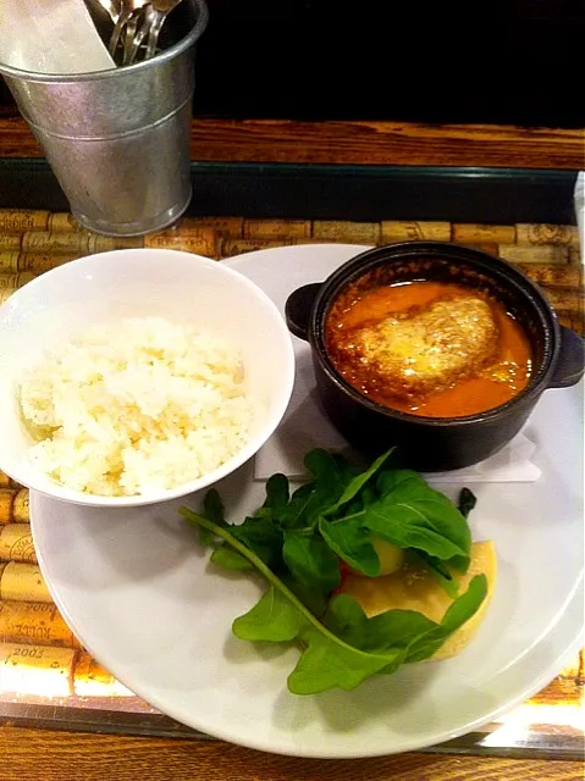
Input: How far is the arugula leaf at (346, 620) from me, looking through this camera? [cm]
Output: approximately 45.9cm
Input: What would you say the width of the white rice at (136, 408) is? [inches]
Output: approximately 3.9in
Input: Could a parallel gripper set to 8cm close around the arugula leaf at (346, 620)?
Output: yes
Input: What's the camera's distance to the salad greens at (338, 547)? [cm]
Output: approximately 46.4cm
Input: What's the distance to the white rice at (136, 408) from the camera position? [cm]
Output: approximately 51.2cm
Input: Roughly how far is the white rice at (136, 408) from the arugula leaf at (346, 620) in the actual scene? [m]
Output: approximately 0.136m
